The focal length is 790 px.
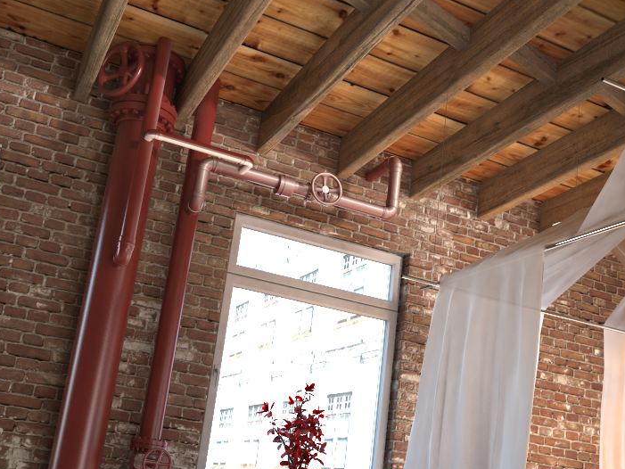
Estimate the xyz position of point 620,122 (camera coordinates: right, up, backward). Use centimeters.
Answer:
(182, 66, -468)

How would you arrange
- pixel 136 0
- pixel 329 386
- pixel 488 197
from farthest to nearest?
pixel 488 197 > pixel 329 386 > pixel 136 0

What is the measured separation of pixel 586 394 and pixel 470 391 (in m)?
2.86

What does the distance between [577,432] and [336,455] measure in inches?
77.1

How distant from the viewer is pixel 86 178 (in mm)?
4621

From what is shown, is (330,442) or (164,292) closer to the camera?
(164,292)

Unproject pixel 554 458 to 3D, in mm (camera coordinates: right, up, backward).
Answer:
(1747, -1614, -5580)

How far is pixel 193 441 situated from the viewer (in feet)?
14.8

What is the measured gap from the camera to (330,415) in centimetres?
501

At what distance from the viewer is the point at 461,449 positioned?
334cm

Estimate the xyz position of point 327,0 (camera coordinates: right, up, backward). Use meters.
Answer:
(0.07, 1.19, -4.09)

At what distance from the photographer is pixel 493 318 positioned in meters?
3.44

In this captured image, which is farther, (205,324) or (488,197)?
(488,197)

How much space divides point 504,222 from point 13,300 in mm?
3492

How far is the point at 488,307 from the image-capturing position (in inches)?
136

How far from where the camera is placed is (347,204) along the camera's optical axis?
4887mm

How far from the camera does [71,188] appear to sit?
4.57 m

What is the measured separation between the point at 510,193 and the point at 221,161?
2124mm

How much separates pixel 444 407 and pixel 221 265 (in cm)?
187

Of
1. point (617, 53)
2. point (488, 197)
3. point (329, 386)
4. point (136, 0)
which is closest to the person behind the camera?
point (617, 53)

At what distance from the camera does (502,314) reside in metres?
3.38

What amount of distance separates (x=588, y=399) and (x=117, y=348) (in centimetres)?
360

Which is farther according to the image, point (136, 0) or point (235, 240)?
point (235, 240)
